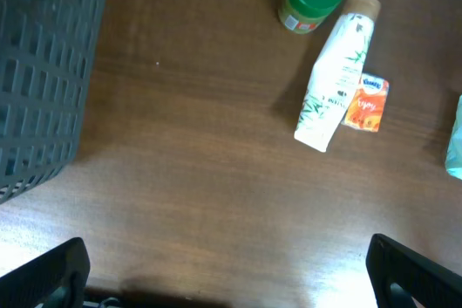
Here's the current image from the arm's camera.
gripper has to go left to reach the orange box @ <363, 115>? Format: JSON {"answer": false}
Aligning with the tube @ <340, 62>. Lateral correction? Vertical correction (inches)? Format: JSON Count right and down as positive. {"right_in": 5.9, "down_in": -0.5}
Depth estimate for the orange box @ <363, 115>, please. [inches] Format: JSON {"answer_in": 15.8}
